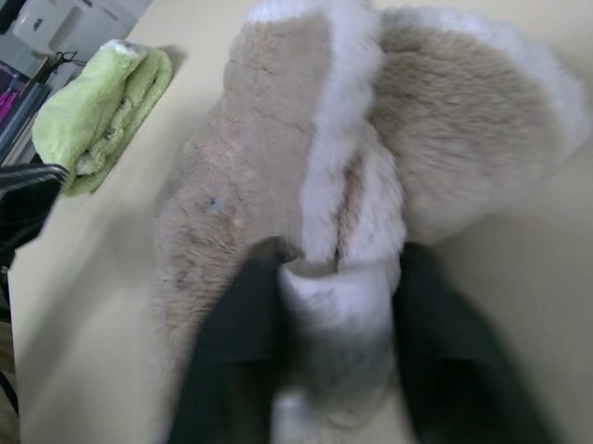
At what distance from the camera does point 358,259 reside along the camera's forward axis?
68 millimetres

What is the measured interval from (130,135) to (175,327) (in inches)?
11.04

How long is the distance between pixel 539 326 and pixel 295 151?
2.89 inches

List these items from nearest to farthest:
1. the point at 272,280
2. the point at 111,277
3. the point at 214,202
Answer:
the point at 272,280 < the point at 214,202 < the point at 111,277

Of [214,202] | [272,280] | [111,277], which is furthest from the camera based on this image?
[111,277]

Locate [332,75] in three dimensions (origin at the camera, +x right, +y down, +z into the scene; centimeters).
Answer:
(0.8, -3.0, 7.5)

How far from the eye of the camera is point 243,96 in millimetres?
114

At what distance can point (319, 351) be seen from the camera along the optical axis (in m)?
0.069

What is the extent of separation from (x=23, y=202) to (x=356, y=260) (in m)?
0.132

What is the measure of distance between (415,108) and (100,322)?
23.9 centimetres

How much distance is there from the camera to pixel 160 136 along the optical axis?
0.986 feet

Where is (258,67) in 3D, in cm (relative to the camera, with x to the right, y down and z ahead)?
(-1.0, -4.5, 10.8)

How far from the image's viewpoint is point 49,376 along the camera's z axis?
0.258m

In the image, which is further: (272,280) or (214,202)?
(214,202)

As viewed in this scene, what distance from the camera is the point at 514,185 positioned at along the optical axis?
86mm

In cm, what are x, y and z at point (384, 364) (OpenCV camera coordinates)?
(1.8, 2.7, 7.0)

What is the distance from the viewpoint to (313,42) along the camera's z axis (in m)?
0.083

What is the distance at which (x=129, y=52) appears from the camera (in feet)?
1.071

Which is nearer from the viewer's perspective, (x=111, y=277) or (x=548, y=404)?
(x=548, y=404)

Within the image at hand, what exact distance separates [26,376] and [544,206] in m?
0.352

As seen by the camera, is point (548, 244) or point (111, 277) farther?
point (111, 277)

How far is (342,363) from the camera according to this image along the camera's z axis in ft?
0.229

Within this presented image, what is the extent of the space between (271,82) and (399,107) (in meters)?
0.037
